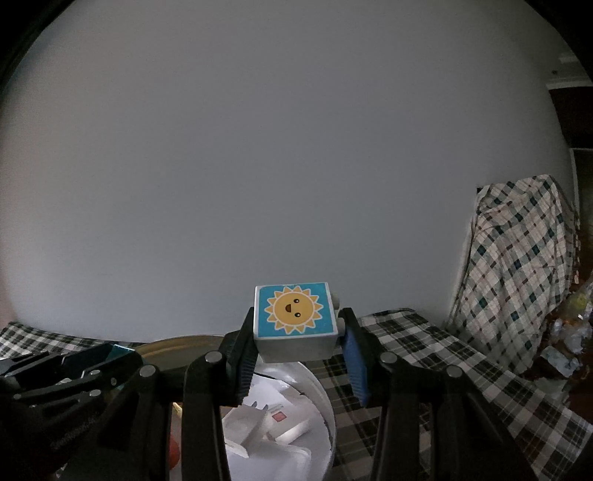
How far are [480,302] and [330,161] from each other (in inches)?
18.88

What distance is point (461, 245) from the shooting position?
474 mm

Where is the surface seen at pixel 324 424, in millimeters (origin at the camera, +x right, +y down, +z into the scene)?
(24, 165, 174)

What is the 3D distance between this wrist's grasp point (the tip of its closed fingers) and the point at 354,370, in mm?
54

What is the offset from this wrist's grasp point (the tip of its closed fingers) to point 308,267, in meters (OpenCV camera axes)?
(0.013, -0.014, 0.253)

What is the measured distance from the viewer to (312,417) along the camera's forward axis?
0.18 metres

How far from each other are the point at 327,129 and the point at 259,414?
0.40 meters

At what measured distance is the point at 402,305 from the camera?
0.46 metres

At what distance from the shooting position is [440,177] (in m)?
0.42

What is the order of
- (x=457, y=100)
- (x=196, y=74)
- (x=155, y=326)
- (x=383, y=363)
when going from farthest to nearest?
1. (x=457, y=100)
2. (x=155, y=326)
3. (x=196, y=74)
4. (x=383, y=363)

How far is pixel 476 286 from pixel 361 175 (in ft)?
1.32

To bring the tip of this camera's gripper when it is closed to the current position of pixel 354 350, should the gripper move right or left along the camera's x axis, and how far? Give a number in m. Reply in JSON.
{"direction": "right", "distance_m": 0.021}

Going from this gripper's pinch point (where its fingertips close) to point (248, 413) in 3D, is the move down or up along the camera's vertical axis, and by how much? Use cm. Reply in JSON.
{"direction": "down", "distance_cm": 10.3}

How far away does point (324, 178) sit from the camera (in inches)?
14.06

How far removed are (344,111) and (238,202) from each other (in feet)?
0.80

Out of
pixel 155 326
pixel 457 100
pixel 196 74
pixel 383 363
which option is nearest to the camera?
pixel 383 363

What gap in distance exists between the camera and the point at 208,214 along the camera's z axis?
0.33m

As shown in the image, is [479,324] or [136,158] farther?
[479,324]

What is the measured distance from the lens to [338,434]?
0.18m

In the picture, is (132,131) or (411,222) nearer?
(132,131)

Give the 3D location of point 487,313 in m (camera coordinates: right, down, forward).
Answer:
(0.449, 0.142, 0.394)

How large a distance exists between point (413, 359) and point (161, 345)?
360 mm

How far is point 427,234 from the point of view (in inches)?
17.10

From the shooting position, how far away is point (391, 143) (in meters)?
0.37

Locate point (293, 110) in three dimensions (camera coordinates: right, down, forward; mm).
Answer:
(-10, -235, 318)

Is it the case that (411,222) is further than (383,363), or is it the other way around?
(411,222)

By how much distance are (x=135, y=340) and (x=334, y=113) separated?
0.55m
